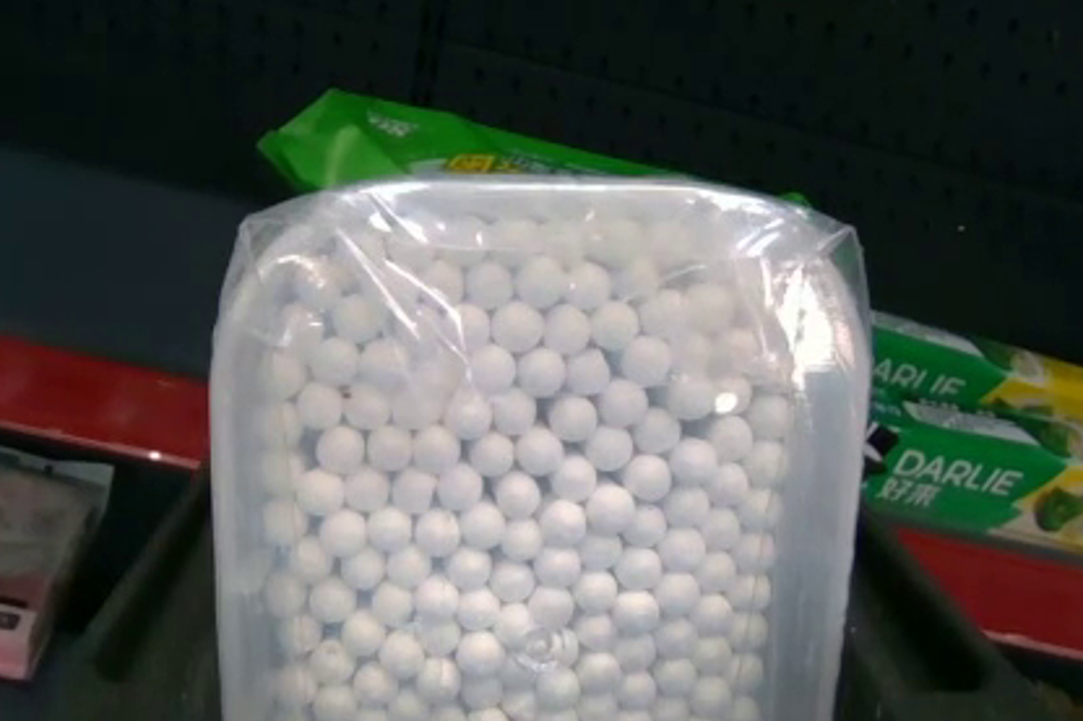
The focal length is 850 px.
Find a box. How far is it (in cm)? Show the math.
Position in the image: (1027, 477)
Edge pixels: (1051, 542), (1074, 419)
Span in pixels = sqrt((1074 - 1051)^2 + (542 - 419)^2) = 125 px
Actual span ≈ 5.6 cm
Depth = focal length * actual span / span in pixels = 850 * 5.6 / 125 = 38.1 cm
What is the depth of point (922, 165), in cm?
56.9
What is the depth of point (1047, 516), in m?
0.375
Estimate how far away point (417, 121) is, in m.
0.324
